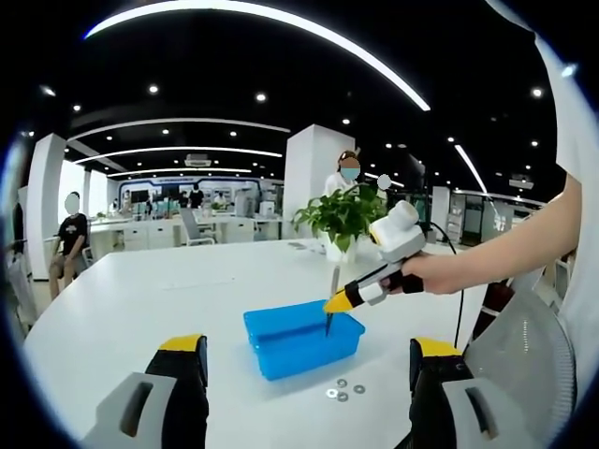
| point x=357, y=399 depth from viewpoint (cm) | 19.3 |
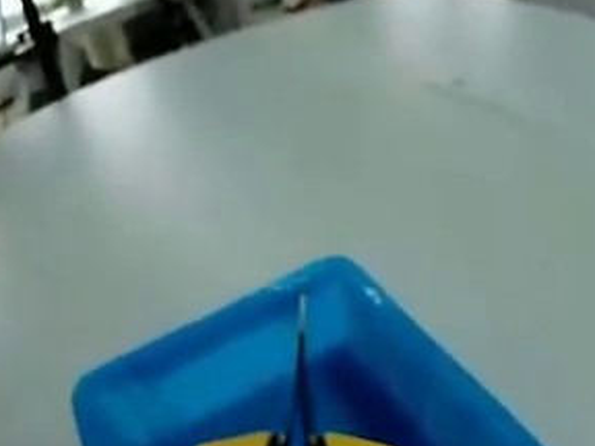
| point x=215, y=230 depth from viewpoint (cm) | 29.3 |
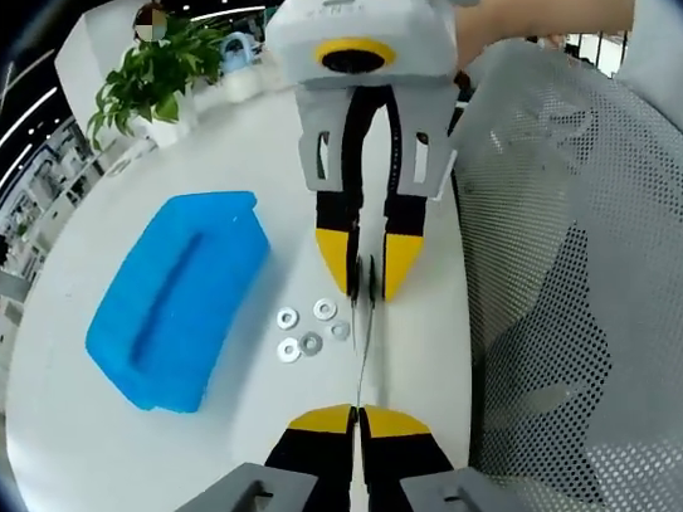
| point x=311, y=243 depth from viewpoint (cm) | 22.2 |
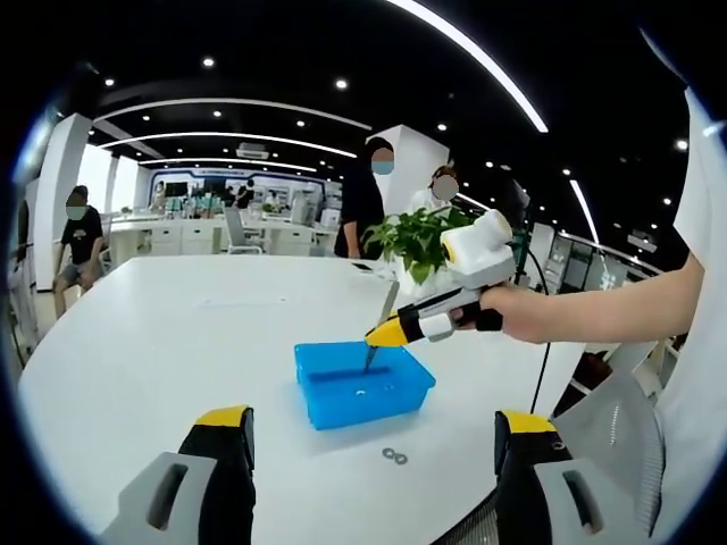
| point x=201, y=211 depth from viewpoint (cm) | 386.0 |
